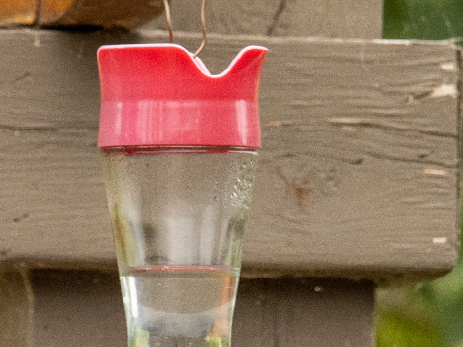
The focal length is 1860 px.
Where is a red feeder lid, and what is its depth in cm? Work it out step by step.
Position in the image: (177, 97)
Endpoints: (101, 92), (256, 103)
Apparent size = √((256 − 101)² + (103 − 92)²) = 155 px
Real size ≈ 7.0 cm
Distance from the camera = focal length × real size / apparent size = 1860 × 7.0 / 155 = 84.0 cm
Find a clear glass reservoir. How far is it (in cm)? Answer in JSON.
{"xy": [176, 289], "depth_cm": 92.3}
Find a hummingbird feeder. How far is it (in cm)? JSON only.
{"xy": [169, 345], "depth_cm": 90.7}
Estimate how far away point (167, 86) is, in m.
0.846
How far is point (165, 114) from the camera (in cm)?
84.6
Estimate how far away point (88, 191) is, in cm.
98.5
